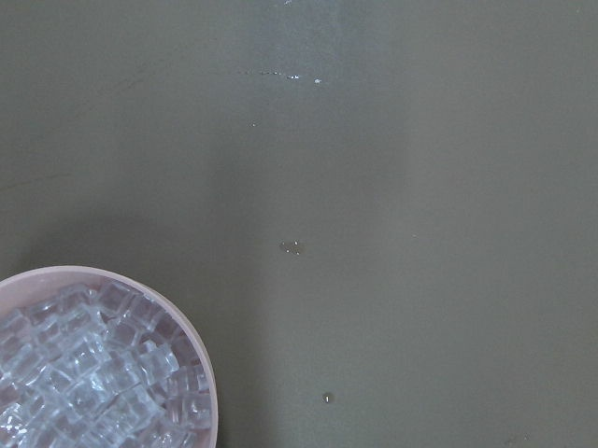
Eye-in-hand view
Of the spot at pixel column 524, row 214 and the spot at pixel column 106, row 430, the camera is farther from the spot at pixel column 524, row 214.
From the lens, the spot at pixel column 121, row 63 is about 394 mm away.
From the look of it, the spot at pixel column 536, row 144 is 390 mm from the camera.
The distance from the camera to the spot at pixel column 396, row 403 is 375 mm.
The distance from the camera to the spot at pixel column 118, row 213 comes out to 385 mm.
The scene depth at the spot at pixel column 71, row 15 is 397 mm.
